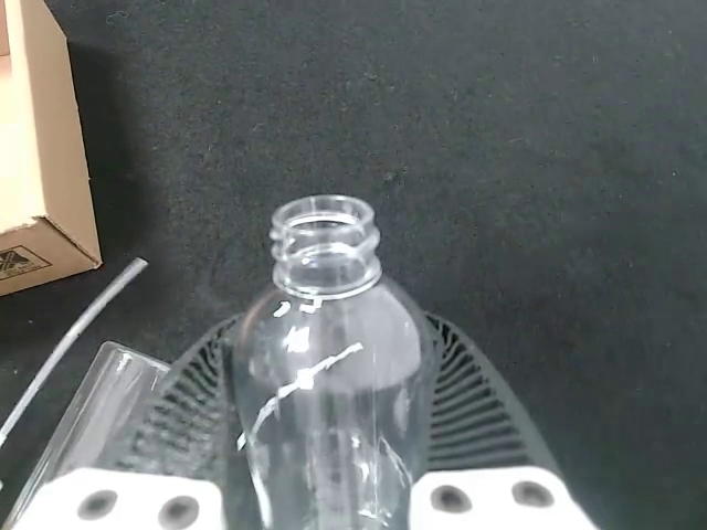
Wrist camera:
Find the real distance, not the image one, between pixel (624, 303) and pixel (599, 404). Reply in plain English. About 1.9in apart.
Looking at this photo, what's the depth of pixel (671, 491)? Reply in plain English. I'd say 7.9in.
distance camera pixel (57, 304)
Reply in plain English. Pixel (57, 304) sits about 9.2in away.
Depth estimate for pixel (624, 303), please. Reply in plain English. 9.0in, roughly.
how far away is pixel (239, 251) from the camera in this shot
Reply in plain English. Depth: 9.6in.
